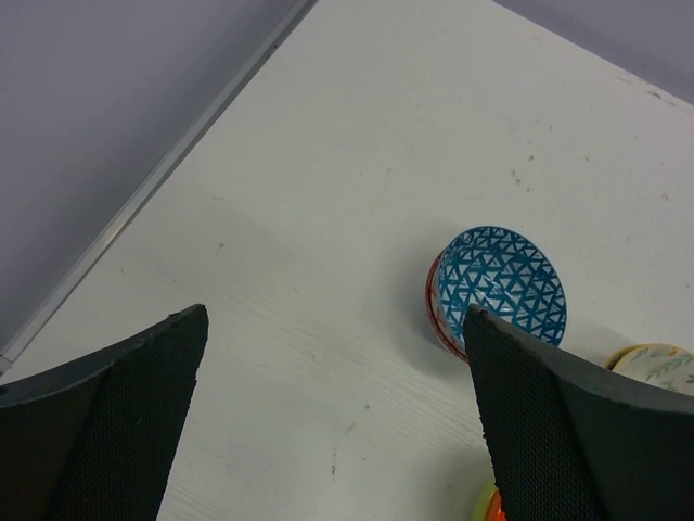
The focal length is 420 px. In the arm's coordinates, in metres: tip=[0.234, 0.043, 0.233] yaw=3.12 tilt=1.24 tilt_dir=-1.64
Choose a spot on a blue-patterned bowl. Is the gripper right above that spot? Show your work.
Blue-patterned bowl: at (492, 268)
Spot straight below the gripper: (305, 395)
Offset right in the picture ≈ 0.161 m
Offset up in the picture ≈ 0.107 m
Picture right, in the arm's axes = (cos(yaw), sin(yaw)) = (cos(3.12), sin(3.12)) = (-1.000, 0.022)
Picture up, in the arm's axes = (-sin(yaw), cos(yaw)) = (-0.022, -1.000)
Move = offset right × picture right + offset up × picture up = 0.161 × (-1.000, 0.022) + 0.107 × (-0.022, -1.000) = (-0.163, -0.103) m
Goal = tip + move = (0.234, 0.043) + (-0.163, -0.103) = (0.071, -0.060) m
Length of the move = √((-0.163)² + (-0.103)²) = 0.193 m
Lined up (within 0.02 m)? 0.193 ≥ 0.02, so no
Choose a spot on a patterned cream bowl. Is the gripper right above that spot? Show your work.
Patterned cream bowl: at (664, 366)
Spot straight below the gripper: (305, 395)
Offset right in the picture ≈ 0.297 m
Offset up in the picture ≈ 0.020 m
Picture right, in the arm's axes = (cos(yaw), sin(yaw)) = (cos(3.12), sin(3.12)) = (-1.000, 0.022)
Picture up, in the arm's axes = (-sin(yaw), cos(yaw)) = (-0.022, -1.000)
Move = offset right × picture right + offset up × picture up = 0.297 × (-1.000, 0.022) + 0.020 × (-0.022, -1.000) = (-0.297, -0.013) m
Goal = tip + move = (0.234, 0.043) + (-0.297, -0.013) = (-0.063, 0.030) m
Length of the move = √((-0.297)² + (-0.013)²) = 0.297 m
Lined up (within 0.02 m)? 0.297 ≥ 0.02, so no
